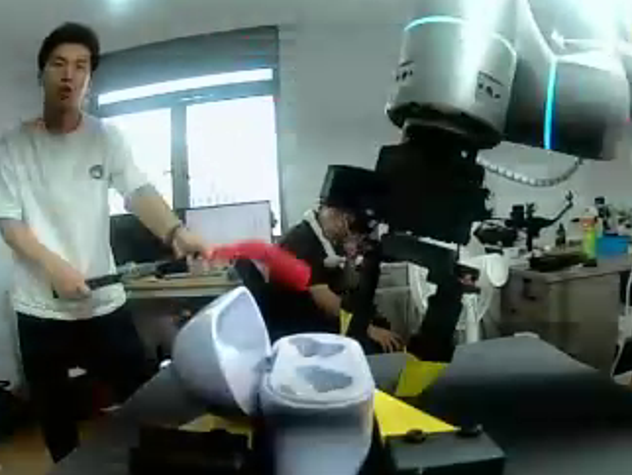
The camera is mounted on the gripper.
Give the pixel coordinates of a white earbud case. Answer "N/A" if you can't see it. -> <307, 415>
